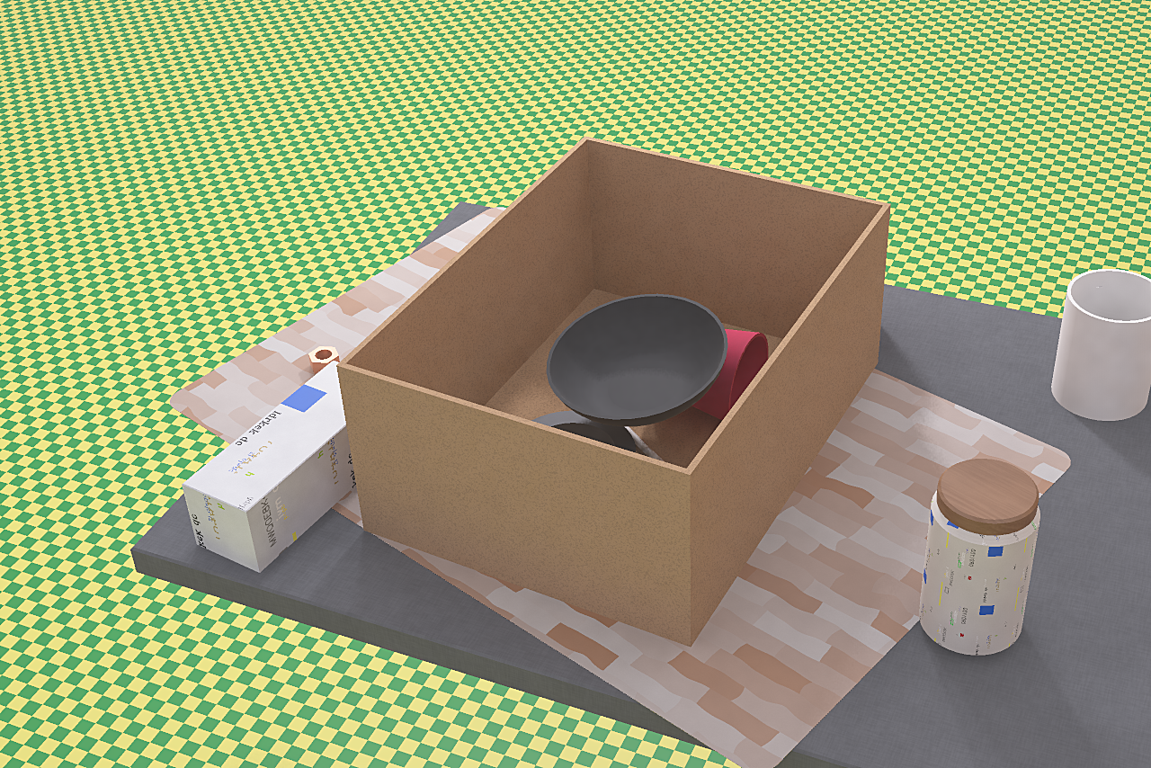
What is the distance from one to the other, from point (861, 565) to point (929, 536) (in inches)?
4.69

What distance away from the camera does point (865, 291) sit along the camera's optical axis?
140.1 cm

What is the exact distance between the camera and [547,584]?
4.166 ft

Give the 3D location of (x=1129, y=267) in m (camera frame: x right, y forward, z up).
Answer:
(0.955, 2.800, 0.201)

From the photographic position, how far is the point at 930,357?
1.506 meters

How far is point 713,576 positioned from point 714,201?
0.403 meters

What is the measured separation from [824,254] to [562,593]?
0.410 m

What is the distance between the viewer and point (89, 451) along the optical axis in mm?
2524

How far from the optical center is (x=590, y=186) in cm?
154.6

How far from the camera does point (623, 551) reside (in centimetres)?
120.3

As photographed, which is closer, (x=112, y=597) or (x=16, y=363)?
(x=112, y=597)

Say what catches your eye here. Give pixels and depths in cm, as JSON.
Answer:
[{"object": "mug", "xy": [1104, 348], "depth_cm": 137.7}, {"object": "jar", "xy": [979, 556], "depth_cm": 114.1}]

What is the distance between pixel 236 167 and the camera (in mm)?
3228

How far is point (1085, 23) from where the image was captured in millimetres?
3573

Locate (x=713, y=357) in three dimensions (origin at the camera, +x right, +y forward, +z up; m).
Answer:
(0.116, 1.372, 0.022)

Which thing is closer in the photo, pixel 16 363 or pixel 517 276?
pixel 517 276

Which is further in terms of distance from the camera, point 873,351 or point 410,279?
point 410,279

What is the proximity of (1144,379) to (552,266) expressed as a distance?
0.536 meters
